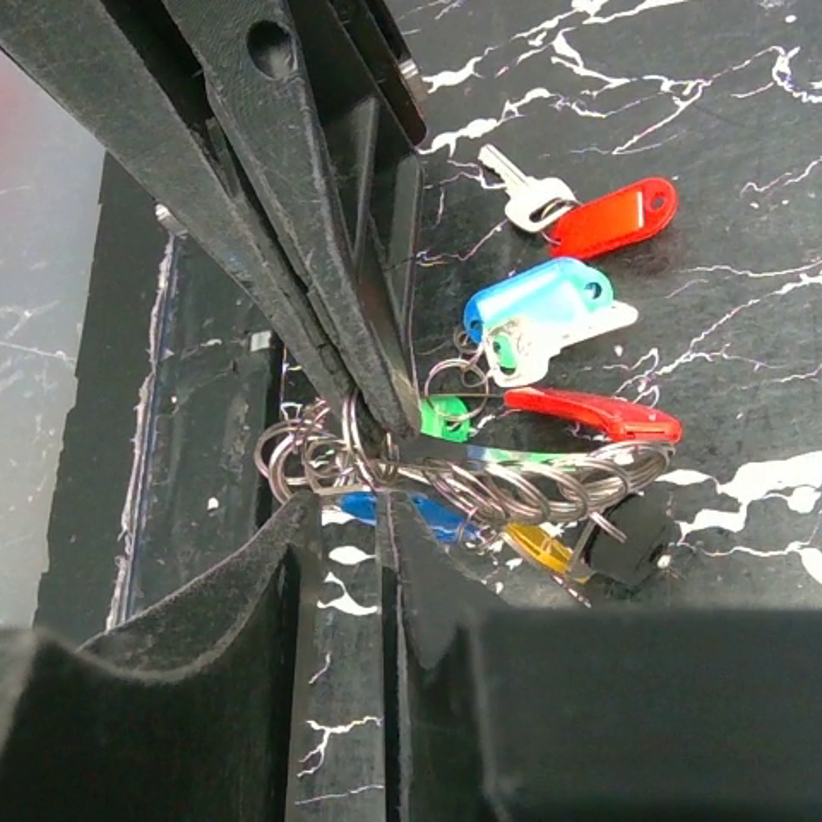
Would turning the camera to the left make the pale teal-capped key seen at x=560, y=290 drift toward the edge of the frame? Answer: Yes
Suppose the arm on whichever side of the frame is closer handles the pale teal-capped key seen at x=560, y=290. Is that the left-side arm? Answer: No
